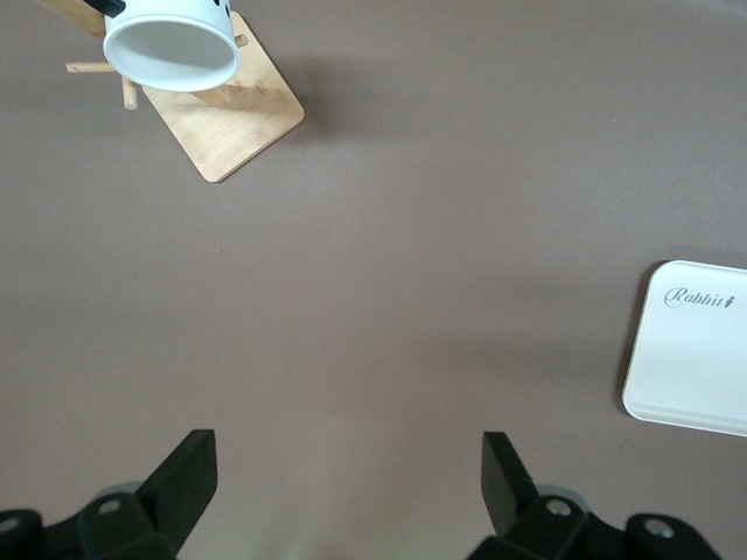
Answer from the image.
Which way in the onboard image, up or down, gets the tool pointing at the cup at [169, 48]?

up

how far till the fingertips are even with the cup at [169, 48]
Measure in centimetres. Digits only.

22.5

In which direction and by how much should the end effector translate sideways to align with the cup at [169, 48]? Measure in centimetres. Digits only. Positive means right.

-16.0

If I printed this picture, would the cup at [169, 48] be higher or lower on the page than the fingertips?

higher

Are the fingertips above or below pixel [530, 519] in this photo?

above

